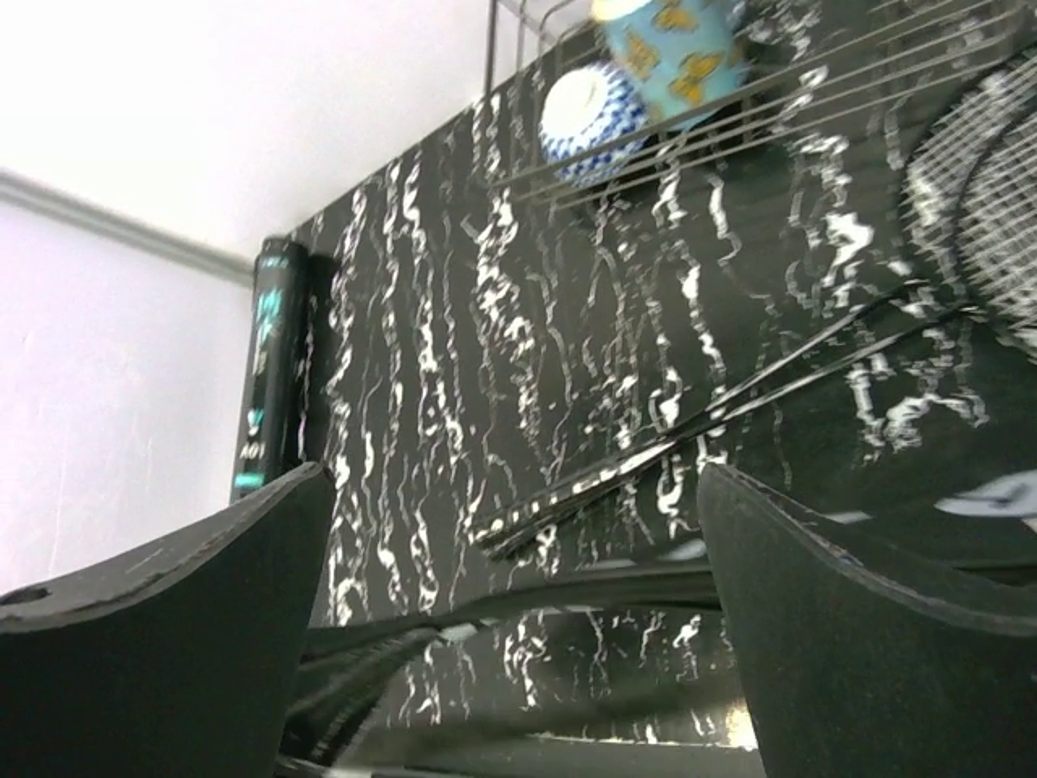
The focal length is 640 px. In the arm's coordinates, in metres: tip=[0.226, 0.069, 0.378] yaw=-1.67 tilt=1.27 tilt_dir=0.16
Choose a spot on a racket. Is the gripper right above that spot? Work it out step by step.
Racket: pixel (981, 203)
Where the gripper would land: (867, 551)
Offset right in the picture: about 0.104 m
Offset up in the picture: about 0.215 m
Picture right, in the arm's axes = (cos(yaw), sin(yaw)) = (cos(-1.67), sin(-1.67)) = (-0.099, -0.995)
Picture up, in the arm's axes = (-sin(yaw), cos(yaw)) = (0.995, -0.099)
Move = offset right * picture right + offset up * picture up = 0.104 * (-0.099, -0.995) + 0.215 * (0.995, -0.099) = (0.204, -0.125) m
New position = tip + move = (0.226, 0.069) + (0.204, -0.125) = (0.430, -0.056) m
Distance to move = sqrt(0.204^2 + (-0.125)^2) = 0.239 m
Lined up (within 0.02 m)? 0.239 >= 0.02, so no
